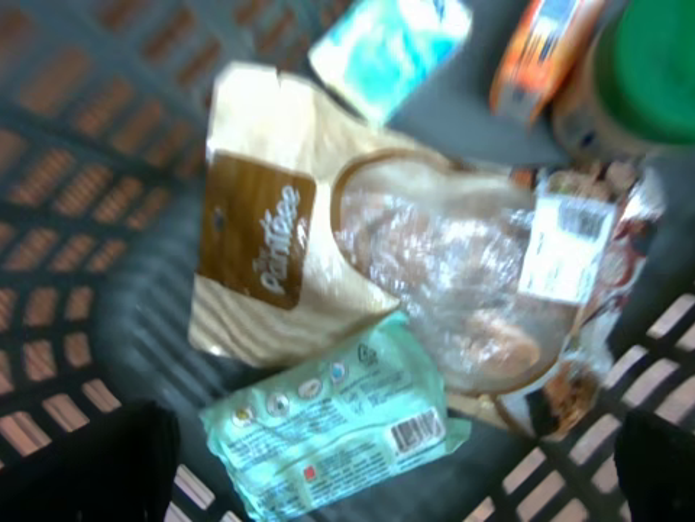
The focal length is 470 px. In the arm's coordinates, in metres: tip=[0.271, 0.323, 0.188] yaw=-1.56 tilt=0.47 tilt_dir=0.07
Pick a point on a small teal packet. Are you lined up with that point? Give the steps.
Small teal packet: at (340, 422)
Spot straight below the gripper: (399, 334)
Error right in the picture ≈ -0.028 m
Error up in the picture ≈ -0.045 m
Picture right, in the arm's axes = (cos(yaw), sin(yaw)) = (cos(-1.56), sin(-1.56)) = (0.011, -1.000)
Picture up, in the arm's axes = (-sin(yaw), cos(yaw)) = (1.000, 0.011)
Move = error right × picture right + error up × picture up = -0.028 × (0.011, -1.000) + (-0.045) × (1.000, 0.011) = (-0.045, 0.028) m
Goal = tip + move = (0.271, 0.323) + (-0.045, 0.028) = (0.226, 0.351) m
Length of the move = √((-0.045)² + 0.028²) = 0.053 m
Lined up (within 0.02 m)? 0.053 ≥ 0.02, so no
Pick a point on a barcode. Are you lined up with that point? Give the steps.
Barcode: at (422, 429)
Spot straight below the gripper: (399, 334)
Error right in the picture ≈ 0.012 m
Error up in the picture ≈ -0.048 m
Picture right, in the arm's axes = (cos(yaw), sin(yaw)) = (cos(-1.56), sin(-1.56)) = (0.011, -1.000)
Picture up, in the arm's axes = (-sin(yaw), cos(yaw)) = (1.000, 0.011)
Move = error right × picture right + error up × picture up = 0.012 × (0.011, -1.000) + (-0.048) × (1.000, 0.011) = (-0.048, -0.013) m
Goal = tip + move = (0.271, 0.323) + (-0.048, -0.013) = (0.223, 0.310) m
Length of the move = √((-0.048)² + (-0.013)²) = 0.050 m
Lined up (within 0.02 m)? 0.050 ≥ 0.02, so no
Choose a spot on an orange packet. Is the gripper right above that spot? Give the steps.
Orange packet: at (553, 34)
Spot straight below the gripper: (399, 334)
Error right in the picture ≈ 0.069 m
Error up in the picture ≈ 0.138 m
Picture right, in the arm's axes = (cos(yaw), sin(yaw)) = (cos(-1.56), sin(-1.56)) = (0.011, -1.000)
Picture up, in the arm's axes = (-sin(yaw), cos(yaw)) = (1.000, 0.011)
Move = error right × picture right + error up × picture up = 0.069 × (0.011, -1.000) + 0.138 × (1.000, 0.011) = (0.139, -0.067) m
Goal = tip + move = (0.271, 0.323) + (0.139, -0.067) = (0.410, 0.256) m
Length of the move = √(0.139² + (-0.067)²) = 0.154 m
Lined up (within 0.02 m)? 0.154 ≥ 0.02, so no
